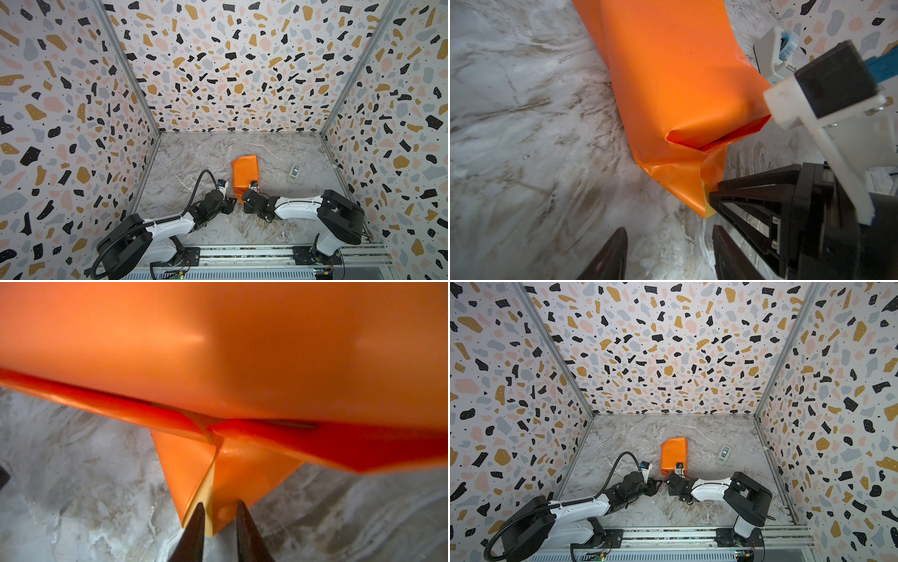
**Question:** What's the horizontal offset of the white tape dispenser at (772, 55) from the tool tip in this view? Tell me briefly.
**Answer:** Something like 19.8 centimetres to the right.

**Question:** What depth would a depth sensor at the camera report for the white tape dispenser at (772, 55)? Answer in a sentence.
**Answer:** I'd estimate 30.6 centimetres.

